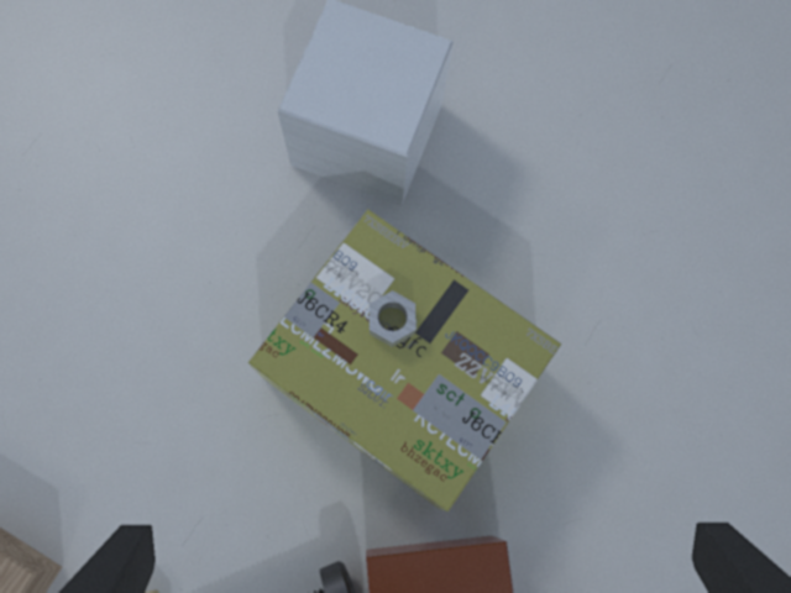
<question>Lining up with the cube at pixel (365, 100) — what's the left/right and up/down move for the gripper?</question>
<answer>1.5 cm to the left; 7.6 cm up</answer>
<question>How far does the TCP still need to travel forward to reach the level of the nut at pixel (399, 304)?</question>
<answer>Around 17.5 cm</answer>
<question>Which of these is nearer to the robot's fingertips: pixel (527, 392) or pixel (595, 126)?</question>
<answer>Pixel (527, 392)</answer>
